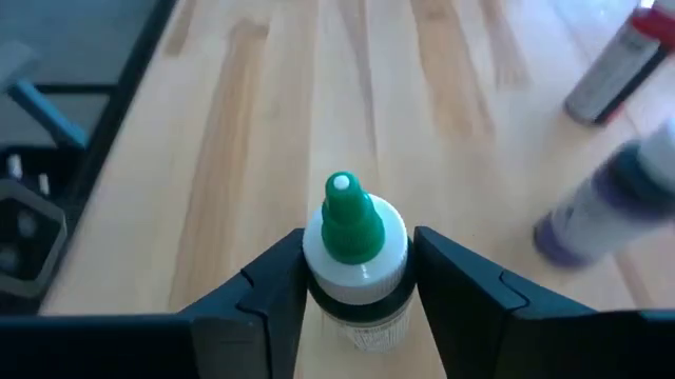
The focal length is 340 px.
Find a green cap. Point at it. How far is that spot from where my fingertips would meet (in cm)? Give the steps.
Where the fingertips would meet: at (369, 247), depth ~ 10.9 cm
Green cap: at (352, 227), depth ~ 8.0 cm
Forward = object depth - fingertip depth = 8.0 - 10.9 = -2.9 cm
Right of the fingertips ~ -0.7 cm
Down from the fingertips ~ -0.9 cm
Distance = sqrt(forward**2 + right**2 + down**2) = sqrt((-2.9)**2 + (-0.7)**2 + (-0.9)**2) = 3.1 cm
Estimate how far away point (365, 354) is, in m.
0.17
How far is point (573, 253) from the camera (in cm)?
17.8
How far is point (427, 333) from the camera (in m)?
0.17
